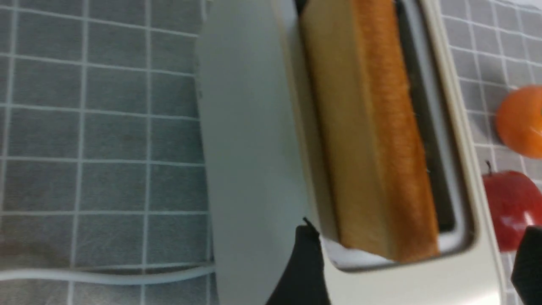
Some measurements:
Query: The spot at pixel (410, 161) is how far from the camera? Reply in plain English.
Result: Depth: 12.0 cm.
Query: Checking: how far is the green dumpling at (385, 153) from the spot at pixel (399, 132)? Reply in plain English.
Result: I'd need a view that shows the green dumpling, and this one doesn't.
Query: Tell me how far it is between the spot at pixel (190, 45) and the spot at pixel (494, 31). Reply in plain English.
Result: Around 39.0 cm, point to point.
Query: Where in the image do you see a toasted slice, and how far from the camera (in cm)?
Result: (407, 160), 11.9 cm
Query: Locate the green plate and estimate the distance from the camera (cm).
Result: I can't tell, because I don't see any green plate.
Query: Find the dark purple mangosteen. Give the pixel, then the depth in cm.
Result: I can't spot any dark purple mangosteen.
